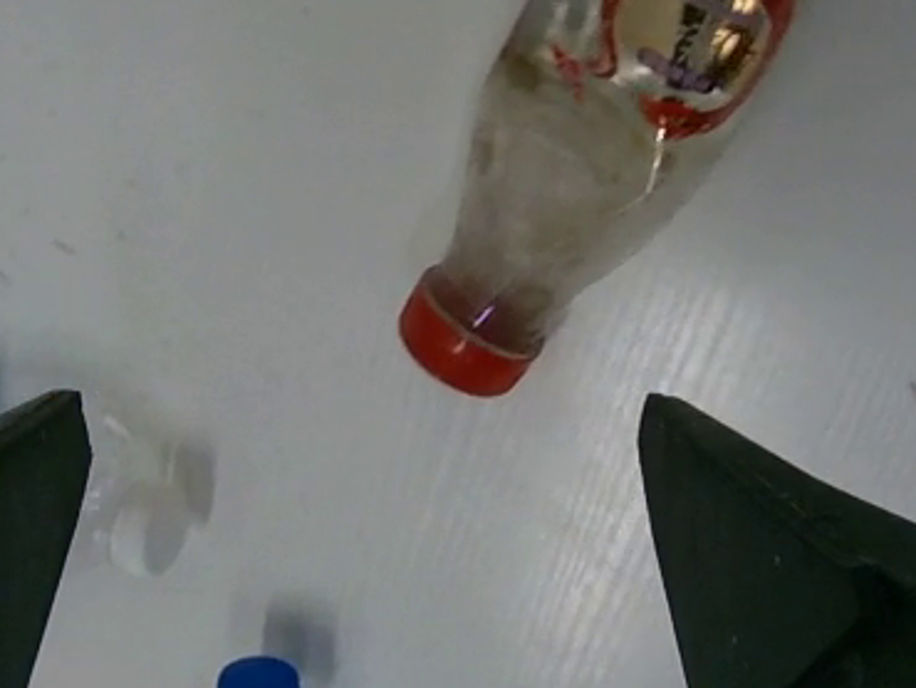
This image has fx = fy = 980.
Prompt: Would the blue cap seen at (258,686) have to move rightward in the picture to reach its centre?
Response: yes

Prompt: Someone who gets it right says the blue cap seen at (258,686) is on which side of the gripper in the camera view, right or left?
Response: left

